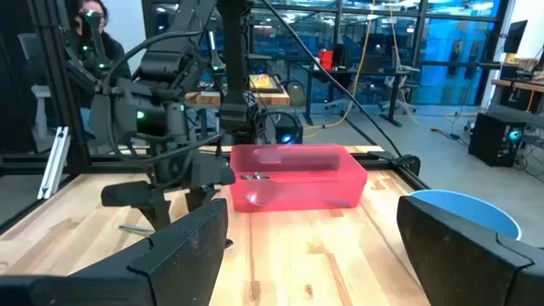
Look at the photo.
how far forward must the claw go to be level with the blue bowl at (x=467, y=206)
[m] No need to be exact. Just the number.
0.31
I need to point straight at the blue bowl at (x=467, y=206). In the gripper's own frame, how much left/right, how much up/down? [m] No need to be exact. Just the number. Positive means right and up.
[0.26, -0.17]
